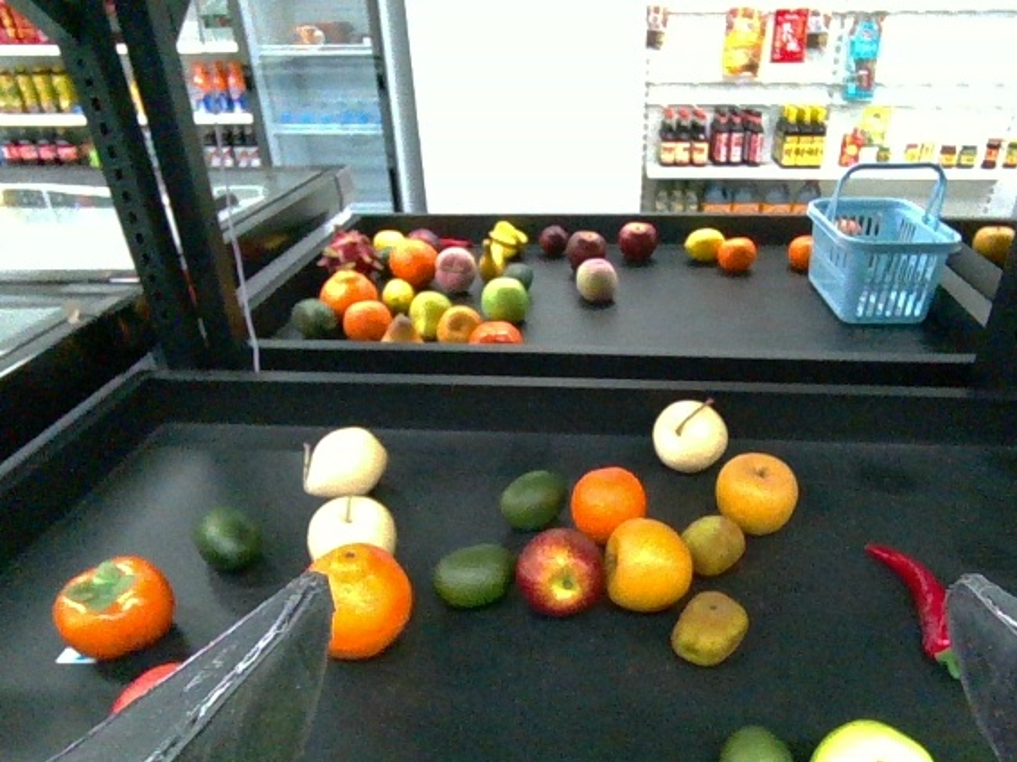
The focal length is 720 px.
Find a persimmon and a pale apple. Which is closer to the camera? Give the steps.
Persimmon: at (112, 606), depth ≈ 59.8 cm
Pale apple: at (349, 523), depth ≈ 69.0 cm
Comparison: 59.8 < 69.0
Closer: persimmon
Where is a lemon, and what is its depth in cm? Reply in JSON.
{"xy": [430, 306], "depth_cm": 125.7}
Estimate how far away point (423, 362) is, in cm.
106.2
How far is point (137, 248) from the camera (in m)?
0.89
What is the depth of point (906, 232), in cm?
151.3
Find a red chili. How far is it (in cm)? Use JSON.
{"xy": [913, 584], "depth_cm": 69.0}
